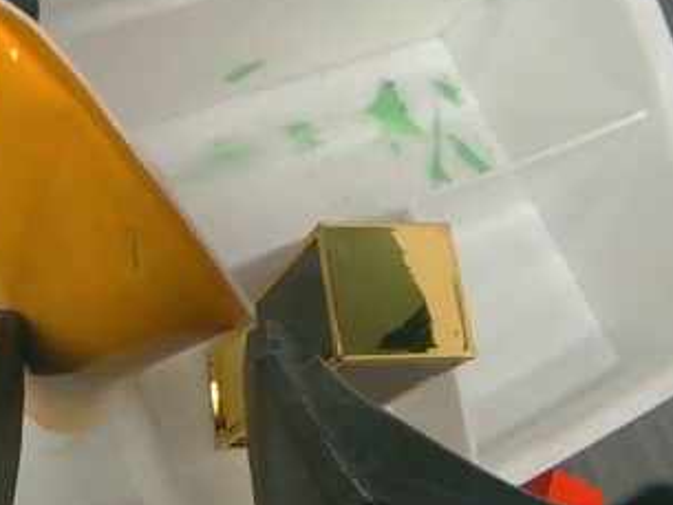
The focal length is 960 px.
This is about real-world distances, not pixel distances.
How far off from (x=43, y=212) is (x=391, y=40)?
156 mm

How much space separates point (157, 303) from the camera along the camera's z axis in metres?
0.105

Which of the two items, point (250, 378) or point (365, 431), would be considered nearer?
point (365, 431)

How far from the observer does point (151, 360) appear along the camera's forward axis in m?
0.116

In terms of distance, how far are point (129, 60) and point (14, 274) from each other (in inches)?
3.18

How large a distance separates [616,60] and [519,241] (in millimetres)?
51

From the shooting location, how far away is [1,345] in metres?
0.122

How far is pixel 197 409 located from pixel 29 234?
0.096 metres

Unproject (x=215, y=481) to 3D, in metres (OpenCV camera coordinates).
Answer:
(-0.026, 0.048, 0.201)

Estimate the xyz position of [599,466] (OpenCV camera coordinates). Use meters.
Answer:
(0.119, 0.100, 0.479)

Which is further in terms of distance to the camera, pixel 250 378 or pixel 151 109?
pixel 151 109

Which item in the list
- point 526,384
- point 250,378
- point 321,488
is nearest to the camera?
point 321,488

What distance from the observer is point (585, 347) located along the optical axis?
0.817 feet

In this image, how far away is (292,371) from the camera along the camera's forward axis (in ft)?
0.387

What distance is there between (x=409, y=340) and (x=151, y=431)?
0.074m

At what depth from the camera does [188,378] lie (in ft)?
0.663

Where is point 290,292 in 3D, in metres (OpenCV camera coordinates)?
(-0.008, 0.007, 0.161)

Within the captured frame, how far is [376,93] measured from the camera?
0.825ft

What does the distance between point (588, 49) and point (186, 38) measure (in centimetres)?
9.2

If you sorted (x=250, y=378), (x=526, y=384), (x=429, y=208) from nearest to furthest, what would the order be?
(x=250, y=378) → (x=429, y=208) → (x=526, y=384)

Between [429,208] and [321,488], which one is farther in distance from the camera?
[429,208]

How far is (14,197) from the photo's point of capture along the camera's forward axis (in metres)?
0.111

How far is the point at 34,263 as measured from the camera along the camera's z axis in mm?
117
